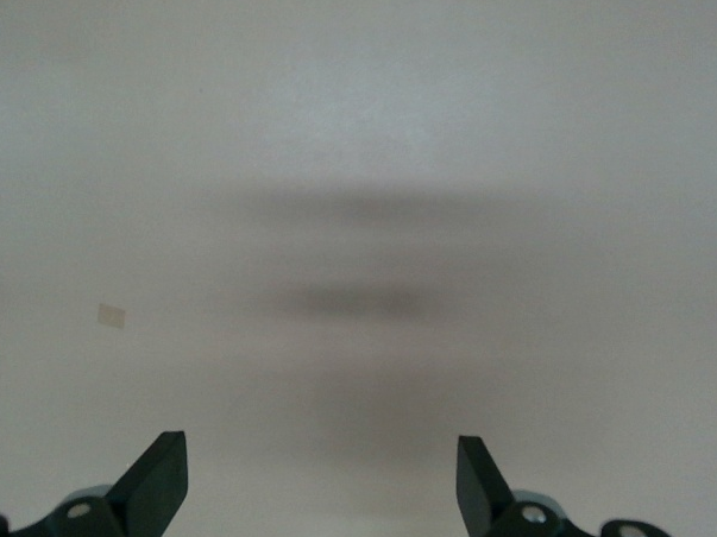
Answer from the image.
Operator: What's the camera depth reading for the point at x=445, y=157? Measure in centimetres. Digits only.
Robot: 45.4
Operator: Taking depth into account, what's the distance between the point at x=693, y=193 and the point at x=327, y=259? Measure in centimetres. Digits only.
Robot: 37.0
Operator: Could you tell me how far apart the point at x=26, y=265 and the point at x=318, y=20 really are? Measure in centimetres. Digits only.
Robot: 40.5
Operator: The point at x=26, y=265 is less than 39 centimetres from camera, true? (yes/no)
Robot: no
Operator: Check: the point at x=327, y=259 nearer than 100 centimetres to camera? (yes/no)
Robot: yes
Operator: Could you estimate how far the point at x=250, y=189 is from the camera? Measure in centimetres. Digits only.
Robot: 47.0
